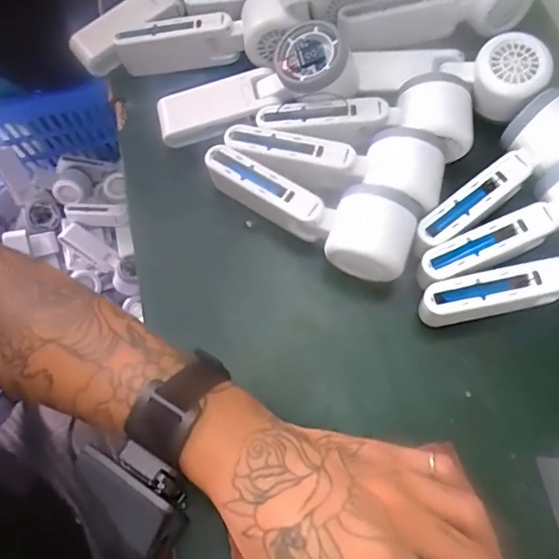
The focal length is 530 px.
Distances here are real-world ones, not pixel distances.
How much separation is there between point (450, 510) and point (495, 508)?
97 millimetres

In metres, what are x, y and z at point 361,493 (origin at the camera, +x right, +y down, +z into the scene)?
(0.041, 0.106, 0.276)

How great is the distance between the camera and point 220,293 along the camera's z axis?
1.450 feet

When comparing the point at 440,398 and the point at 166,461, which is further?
the point at 440,398

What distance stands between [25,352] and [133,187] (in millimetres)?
191

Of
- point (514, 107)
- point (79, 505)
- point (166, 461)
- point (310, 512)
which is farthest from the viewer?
point (79, 505)

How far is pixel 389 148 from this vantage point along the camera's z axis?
382mm

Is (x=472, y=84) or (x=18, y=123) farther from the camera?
(x=18, y=123)

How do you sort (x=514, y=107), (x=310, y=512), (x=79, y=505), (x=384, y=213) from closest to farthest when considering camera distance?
(x=310, y=512), (x=384, y=213), (x=514, y=107), (x=79, y=505)

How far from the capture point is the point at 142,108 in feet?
1.54

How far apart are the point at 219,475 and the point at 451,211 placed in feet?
0.77

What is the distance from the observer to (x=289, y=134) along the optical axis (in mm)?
402

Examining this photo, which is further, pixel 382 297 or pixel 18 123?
pixel 18 123

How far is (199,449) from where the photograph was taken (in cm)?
29.3

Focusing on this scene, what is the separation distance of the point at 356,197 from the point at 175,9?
0.24 m

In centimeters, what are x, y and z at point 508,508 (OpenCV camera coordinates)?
(15.1, 14.9, 36.1)

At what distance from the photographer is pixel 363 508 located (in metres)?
0.27

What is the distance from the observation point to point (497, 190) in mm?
379

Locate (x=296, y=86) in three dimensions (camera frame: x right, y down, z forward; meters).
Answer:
(0.013, -0.148, 0.396)

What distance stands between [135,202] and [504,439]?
344 mm

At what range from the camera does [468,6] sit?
0.43 metres

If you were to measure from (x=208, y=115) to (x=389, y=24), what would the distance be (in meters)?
0.17

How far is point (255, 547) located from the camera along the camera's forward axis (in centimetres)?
27.5
